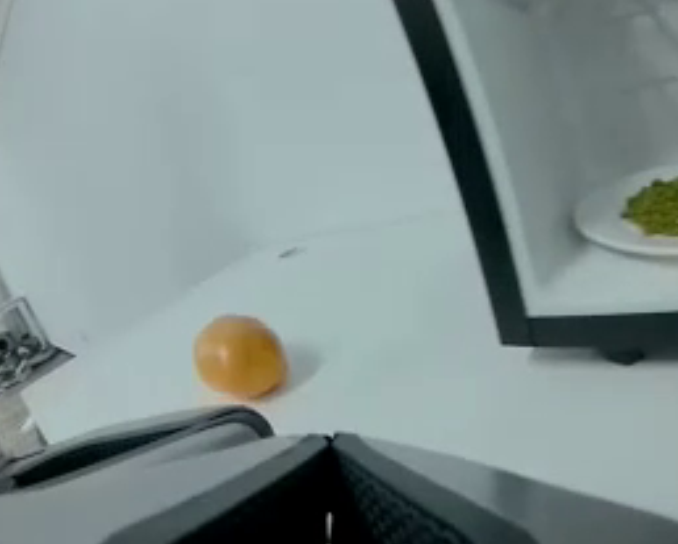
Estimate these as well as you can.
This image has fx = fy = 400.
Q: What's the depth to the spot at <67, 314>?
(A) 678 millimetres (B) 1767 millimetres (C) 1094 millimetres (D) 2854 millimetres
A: D
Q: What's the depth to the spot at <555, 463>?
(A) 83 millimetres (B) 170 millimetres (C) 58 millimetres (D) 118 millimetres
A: B
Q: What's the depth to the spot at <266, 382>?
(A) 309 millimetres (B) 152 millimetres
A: A
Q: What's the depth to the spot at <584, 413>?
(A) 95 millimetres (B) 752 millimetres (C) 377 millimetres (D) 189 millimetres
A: D
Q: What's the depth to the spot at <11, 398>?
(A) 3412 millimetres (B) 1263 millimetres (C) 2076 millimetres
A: A
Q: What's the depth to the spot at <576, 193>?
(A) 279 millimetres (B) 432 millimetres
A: A
